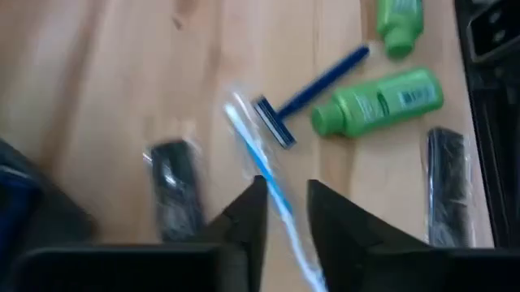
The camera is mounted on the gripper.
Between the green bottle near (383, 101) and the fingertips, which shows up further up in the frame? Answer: the green bottle near (383, 101)
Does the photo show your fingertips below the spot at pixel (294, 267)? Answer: no
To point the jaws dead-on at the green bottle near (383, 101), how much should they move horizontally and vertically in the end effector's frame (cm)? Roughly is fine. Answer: right: 8 centimetres, then up: 2 centimetres
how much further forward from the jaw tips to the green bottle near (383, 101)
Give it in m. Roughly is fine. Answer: around 0.09 metres
